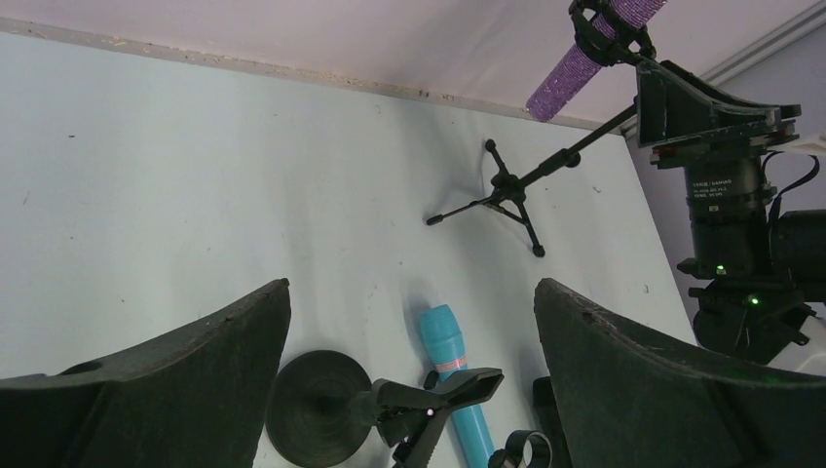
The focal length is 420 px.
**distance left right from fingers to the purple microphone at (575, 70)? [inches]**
6.7 in right

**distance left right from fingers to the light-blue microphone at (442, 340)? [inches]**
1.2 in right

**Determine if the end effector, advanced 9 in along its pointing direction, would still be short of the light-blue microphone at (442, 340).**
No

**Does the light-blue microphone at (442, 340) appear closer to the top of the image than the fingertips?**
No

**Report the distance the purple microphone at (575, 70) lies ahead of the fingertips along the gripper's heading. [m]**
0.332 m

